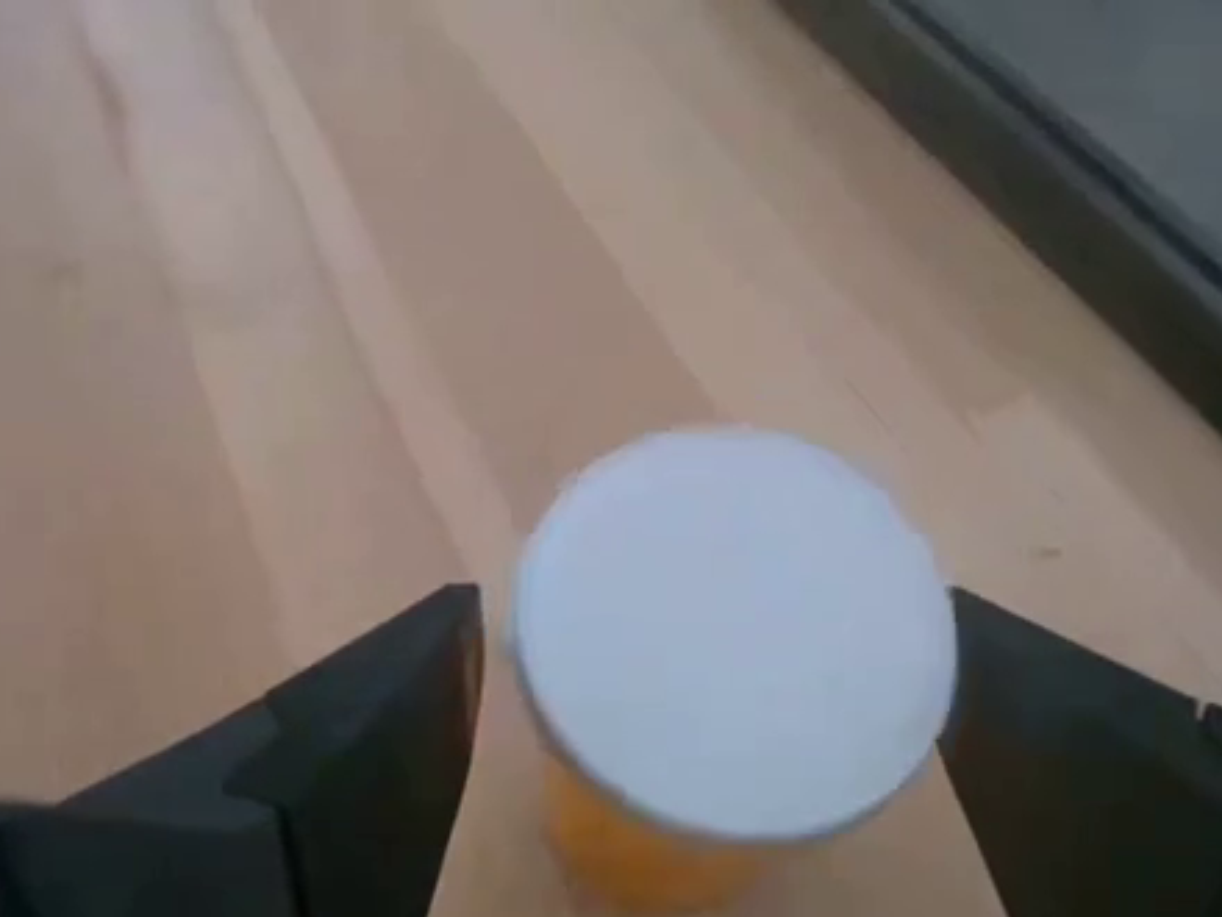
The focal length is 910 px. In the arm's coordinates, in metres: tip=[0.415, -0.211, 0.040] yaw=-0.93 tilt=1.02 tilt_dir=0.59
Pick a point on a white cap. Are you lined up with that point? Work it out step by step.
White cap: at (737, 623)
Where the gripper would land if it went straight down: (712, 657)
Error right in the image ≈ 0.001 m
Error up in the image ≈ -0.002 m
Image right, in the arm's axes = (cos(yaw), sin(yaw)) = (cos(-0.93), sin(-0.93)) = (0.598, -0.802)
Image up, in the arm's axes = (-sin(yaw), cos(yaw)) = (0.802, 0.598)
Move = error right × image right + error up × image up = 0.001 × (0.598, -0.802) + (-0.002) × (0.802, 0.598) = (-0.001, -0.002) m
Goal = tip + move = (0.415, -0.211) + (-0.001, -0.002) = (0.414, -0.213) m
Distance to move = √((-0.001)² + (-0.002)²) = 0.002 m
Lined up (within 0.02 m)? 0.002 < 0.02, so yes
